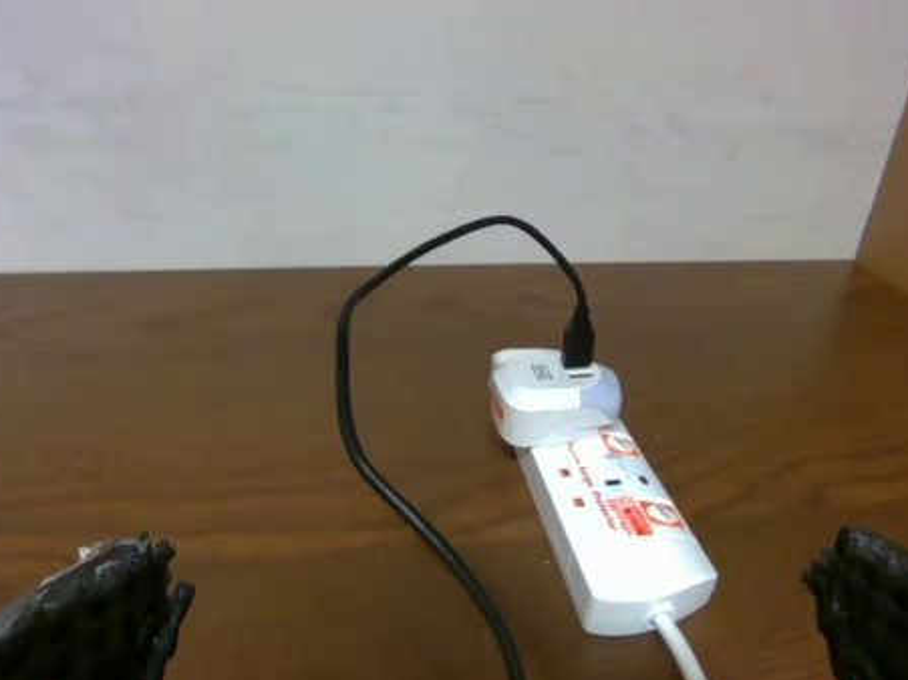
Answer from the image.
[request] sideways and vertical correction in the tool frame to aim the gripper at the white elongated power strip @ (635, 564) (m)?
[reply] Go 0.067 meters right and 0.130 meters down.
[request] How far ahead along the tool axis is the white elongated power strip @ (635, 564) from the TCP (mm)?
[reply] Around 152 millimeters forward.
